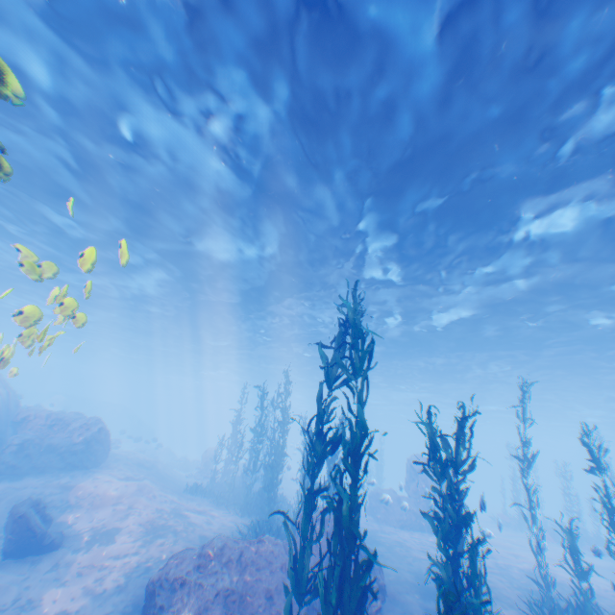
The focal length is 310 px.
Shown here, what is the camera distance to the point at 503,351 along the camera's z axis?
78.6ft

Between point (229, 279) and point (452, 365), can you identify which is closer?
point (229, 279)

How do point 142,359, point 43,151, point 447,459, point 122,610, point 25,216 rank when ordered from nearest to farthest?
1. point 447,459
2. point 122,610
3. point 43,151
4. point 25,216
5. point 142,359

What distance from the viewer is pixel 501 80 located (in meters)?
7.87

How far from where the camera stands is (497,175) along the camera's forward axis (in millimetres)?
10312

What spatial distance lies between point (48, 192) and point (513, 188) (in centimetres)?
1978

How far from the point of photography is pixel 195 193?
518 inches

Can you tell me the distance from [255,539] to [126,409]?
50.8 m

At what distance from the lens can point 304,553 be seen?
646 cm

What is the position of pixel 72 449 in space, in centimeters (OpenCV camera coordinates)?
(-1310, 790, 1714)

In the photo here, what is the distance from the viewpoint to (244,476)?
68.2 ft

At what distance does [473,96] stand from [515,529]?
34152mm

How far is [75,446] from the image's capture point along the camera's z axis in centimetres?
1722

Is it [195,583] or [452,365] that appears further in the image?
[452,365]

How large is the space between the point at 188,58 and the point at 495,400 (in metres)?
44.4

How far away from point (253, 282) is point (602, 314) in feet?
66.3

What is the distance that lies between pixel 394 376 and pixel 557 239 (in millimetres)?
25005

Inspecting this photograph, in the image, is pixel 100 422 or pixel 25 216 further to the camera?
pixel 100 422

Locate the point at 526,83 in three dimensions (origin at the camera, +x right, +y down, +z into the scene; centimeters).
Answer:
(558, -572, 784)

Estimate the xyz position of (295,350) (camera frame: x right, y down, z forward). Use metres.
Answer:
(-1.23, 4.39, 31.59)

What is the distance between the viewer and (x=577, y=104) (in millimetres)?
8102

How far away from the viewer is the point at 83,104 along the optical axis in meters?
10.1

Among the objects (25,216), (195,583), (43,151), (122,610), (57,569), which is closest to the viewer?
(195,583)
